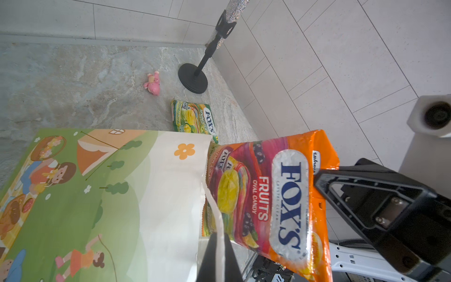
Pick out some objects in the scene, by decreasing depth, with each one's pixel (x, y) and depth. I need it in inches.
- black microphone stand: [192, 76], 22.8 in
- green candy bag: [188, 117], 18.8 in
- pink pig figurine: [153, 86], 17.9 in

